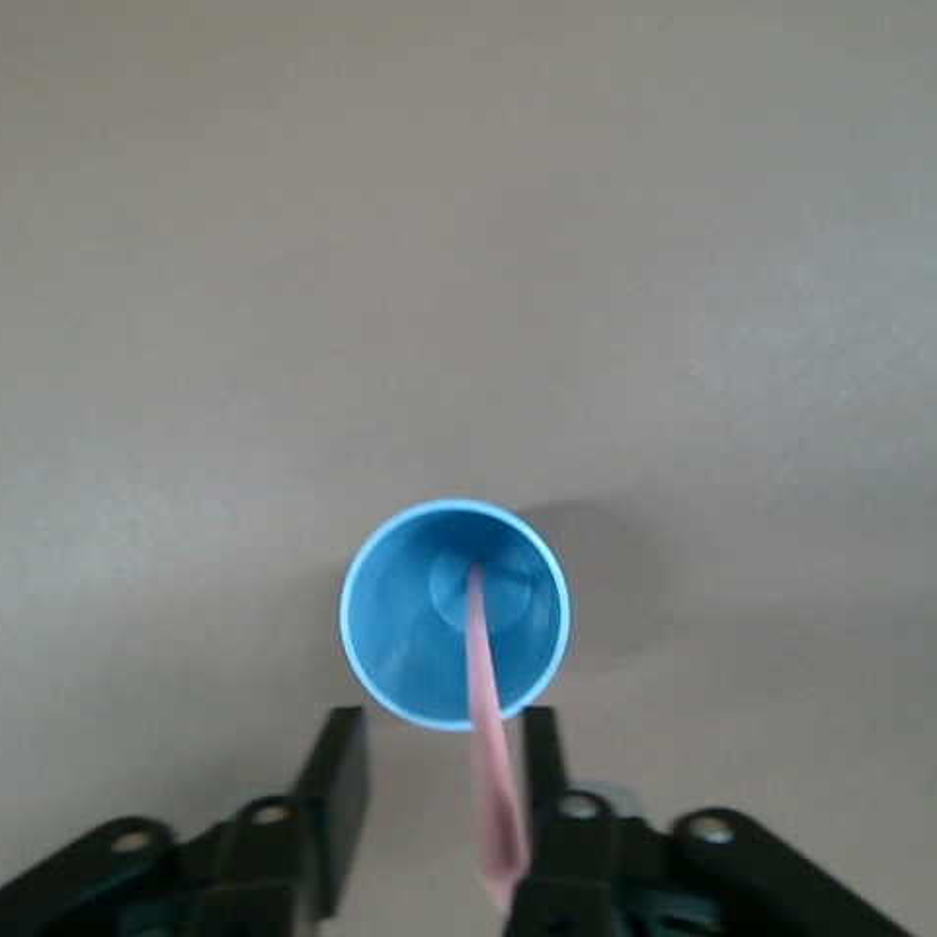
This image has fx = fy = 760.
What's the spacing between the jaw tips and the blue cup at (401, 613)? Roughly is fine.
~16 centimeters
